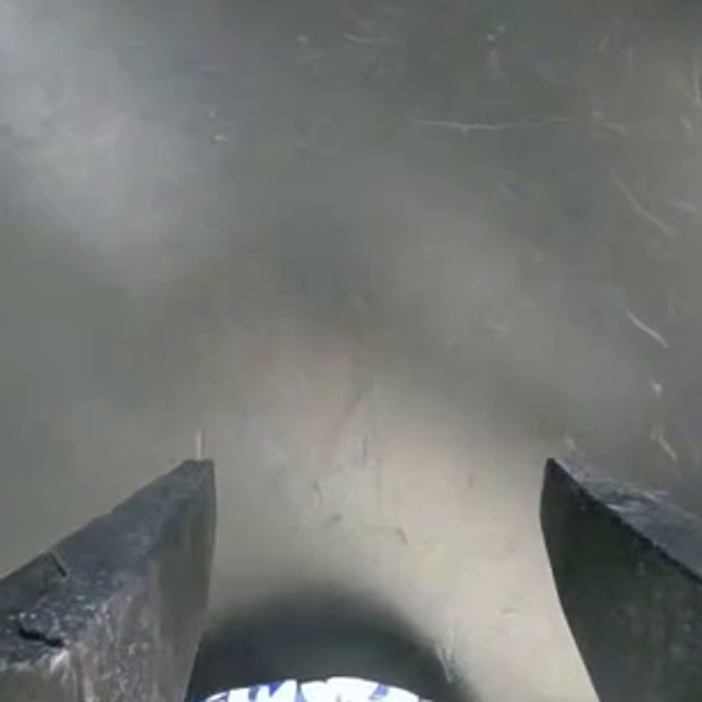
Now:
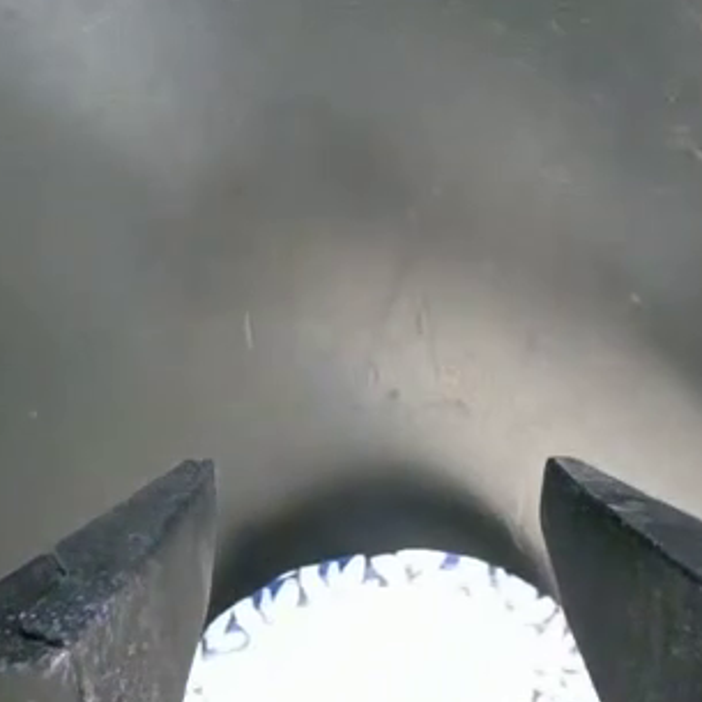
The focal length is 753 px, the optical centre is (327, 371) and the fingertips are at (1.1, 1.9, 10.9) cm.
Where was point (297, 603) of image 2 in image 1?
out of view
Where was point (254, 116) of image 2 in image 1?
[232, 237]
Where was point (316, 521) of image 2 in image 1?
[249, 643]
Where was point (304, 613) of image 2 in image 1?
out of view
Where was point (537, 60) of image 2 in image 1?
[496, 214]
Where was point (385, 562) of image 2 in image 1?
[315, 690]
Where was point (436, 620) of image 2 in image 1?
out of view
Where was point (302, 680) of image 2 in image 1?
out of view
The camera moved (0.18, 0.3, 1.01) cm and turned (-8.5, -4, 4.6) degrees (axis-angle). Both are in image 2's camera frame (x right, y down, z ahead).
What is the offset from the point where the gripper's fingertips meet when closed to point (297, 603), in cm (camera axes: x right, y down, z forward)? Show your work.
In image 1: out of view, so can't triangulate
Depth by eye ≈ 27.4 cm
Right of the camera = (x − centre x) × depth / focal length = (297 − 327) × 27.4 / 753 = -1.1 cm
Down from the camera = (y − centre y) × depth / focal length = (603 − 371) × 27.4 / 753 = 8.4 cm
Offset = (right, down, depth) − fingertips = (-1.1, 8.4, 27.4) − (1.1, 1.9, 10.9) = (-2.2, 6.5, 16.5) cm
Between the fingers? no
